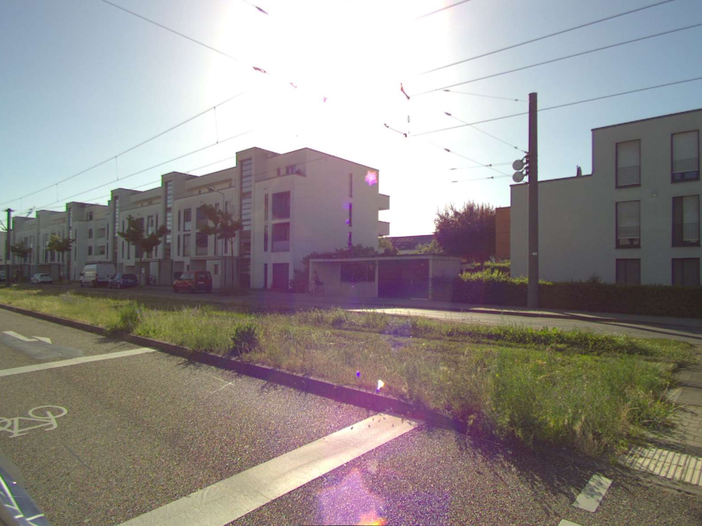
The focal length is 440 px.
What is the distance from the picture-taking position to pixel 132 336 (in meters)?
8.96

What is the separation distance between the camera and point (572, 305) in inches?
775

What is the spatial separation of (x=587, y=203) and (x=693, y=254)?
5048 mm

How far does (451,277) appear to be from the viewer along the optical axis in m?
26.0

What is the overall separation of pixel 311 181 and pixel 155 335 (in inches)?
1233

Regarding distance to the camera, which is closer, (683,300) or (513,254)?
(683,300)

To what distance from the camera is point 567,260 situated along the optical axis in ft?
76.9

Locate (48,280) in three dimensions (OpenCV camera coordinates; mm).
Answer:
(-42416, 2352, 60807)

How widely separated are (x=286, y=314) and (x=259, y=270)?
2466 centimetres

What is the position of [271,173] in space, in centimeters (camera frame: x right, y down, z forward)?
(-760, -834, 4181)

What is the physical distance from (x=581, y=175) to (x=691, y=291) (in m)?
12.2

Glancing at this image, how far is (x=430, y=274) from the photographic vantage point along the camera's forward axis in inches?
972

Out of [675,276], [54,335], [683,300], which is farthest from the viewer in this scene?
[675,276]

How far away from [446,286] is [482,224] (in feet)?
27.6

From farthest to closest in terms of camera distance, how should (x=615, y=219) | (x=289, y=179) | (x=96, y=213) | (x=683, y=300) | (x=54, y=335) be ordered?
(x=96, y=213)
(x=289, y=179)
(x=615, y=219)
(x=683, y=300)
(x=54, y=335)

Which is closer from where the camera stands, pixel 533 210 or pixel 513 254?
pixel 533 210

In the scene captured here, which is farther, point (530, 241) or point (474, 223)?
point (474, 223)

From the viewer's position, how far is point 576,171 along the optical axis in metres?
27.2

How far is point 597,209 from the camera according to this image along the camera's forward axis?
73.9 ft

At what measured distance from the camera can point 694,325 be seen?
14.5 m

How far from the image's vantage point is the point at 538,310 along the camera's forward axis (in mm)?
19362

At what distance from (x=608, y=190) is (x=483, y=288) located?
311 inches

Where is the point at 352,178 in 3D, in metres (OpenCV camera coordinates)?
(0.15, -8.23, 43.59)
